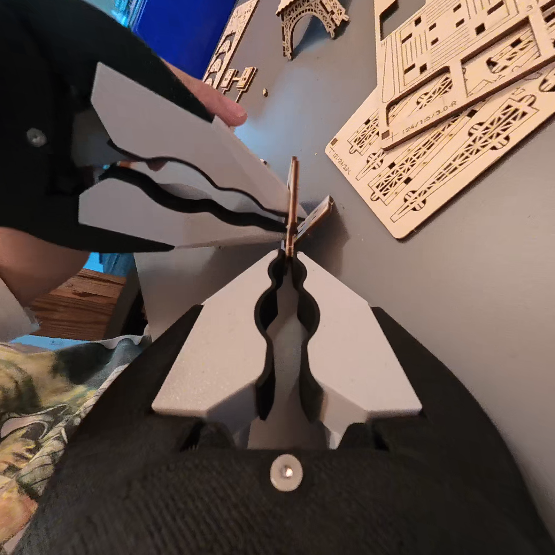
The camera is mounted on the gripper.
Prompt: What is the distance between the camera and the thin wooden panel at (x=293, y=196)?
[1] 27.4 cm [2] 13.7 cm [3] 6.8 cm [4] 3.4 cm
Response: [2]

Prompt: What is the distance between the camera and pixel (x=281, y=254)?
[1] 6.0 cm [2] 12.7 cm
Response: [2]

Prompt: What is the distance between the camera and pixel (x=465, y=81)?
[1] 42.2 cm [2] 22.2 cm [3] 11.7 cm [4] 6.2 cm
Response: [3]

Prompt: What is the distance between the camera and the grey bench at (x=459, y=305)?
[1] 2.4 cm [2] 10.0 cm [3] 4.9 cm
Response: [2]

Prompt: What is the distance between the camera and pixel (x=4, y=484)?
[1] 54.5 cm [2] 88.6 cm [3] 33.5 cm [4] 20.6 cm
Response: [4]

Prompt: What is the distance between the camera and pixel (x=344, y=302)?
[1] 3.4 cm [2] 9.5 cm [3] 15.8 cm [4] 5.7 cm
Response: [2]

